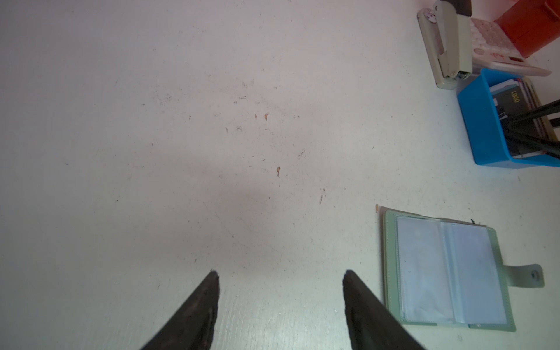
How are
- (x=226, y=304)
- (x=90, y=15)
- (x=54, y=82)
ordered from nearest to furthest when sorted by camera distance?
(x=226, y=304), (x=54, y=82), (x=90, y=15)

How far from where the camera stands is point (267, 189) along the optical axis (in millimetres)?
209

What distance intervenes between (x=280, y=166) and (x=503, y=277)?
0.950ft

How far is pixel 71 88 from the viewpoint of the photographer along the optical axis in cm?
19.8

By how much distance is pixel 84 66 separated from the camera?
0.207 m

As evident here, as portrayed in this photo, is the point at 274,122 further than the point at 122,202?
Yes

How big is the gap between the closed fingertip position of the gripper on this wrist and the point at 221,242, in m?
0.110

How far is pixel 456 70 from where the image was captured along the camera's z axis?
0.282m

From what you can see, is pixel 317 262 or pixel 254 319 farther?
pixel 317 262

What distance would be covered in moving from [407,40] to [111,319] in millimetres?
495

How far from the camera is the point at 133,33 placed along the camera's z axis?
0.229 m

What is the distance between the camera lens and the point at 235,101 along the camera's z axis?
23.0 centimetres

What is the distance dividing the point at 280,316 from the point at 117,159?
0.209m

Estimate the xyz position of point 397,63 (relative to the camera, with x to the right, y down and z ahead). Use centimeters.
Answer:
(17.8, -15.7, 30.2)

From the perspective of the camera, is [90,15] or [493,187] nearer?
[90,15]

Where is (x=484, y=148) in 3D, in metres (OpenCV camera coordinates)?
(0.270, -0.030, 0.260)

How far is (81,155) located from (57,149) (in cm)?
2.1

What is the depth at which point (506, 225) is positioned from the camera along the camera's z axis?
259 millimetres

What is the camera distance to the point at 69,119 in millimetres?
190

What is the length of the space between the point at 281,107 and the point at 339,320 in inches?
8.73

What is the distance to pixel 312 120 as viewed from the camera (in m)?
0.244

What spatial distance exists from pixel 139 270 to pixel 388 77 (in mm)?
372

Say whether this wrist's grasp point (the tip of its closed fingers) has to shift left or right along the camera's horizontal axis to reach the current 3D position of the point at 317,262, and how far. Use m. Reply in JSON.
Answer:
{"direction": "right", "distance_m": 0.037}

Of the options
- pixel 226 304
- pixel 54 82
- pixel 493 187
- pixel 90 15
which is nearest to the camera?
pixel 226 304

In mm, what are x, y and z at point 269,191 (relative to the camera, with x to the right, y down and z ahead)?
(-13, 19, 209)

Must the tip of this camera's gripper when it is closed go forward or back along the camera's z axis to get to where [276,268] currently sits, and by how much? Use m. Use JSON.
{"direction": "forward", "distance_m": 0.096}

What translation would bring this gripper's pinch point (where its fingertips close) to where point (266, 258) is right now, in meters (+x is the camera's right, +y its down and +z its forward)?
(-0.015, 0.028, 0.097)
